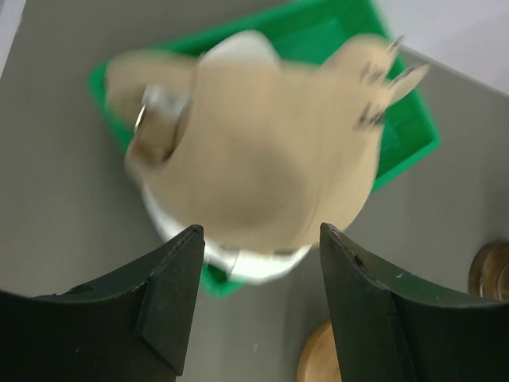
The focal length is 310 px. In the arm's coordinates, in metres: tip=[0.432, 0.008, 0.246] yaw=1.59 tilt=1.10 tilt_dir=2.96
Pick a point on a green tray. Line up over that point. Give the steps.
Green tray: pixel (306, 29)
Where the gripper would land: (232, 236)
Offset right in the image ≈ 0.144 m
Offset up in the image ≈ 0.295 m
Image right, in the arm's axes = (cos(yaw), sin(yaw)) = (cos(1.59), sin(1.59)) = (-0.019, 1.000)
Image up, in the arm's axes = (-sin(yaw), cos(yaw)) = (-1.000, -0.019)
Move = offset right × image right + offset up × image up = 0.144 × (-0.019, 1.000) + 0.295 × (-1.000, -0.019) = (-0.298, 0.138) m
New position = tip + move = (0.432, 0.008) + (-0.298, 0.138) = (0.134, 0.146) m
Length of the move = √((-0.298)² + 0.138²) = 0.328 m
Lined up to begin with (within 0.02 m)? 0.328 ≥ 0.02, so no
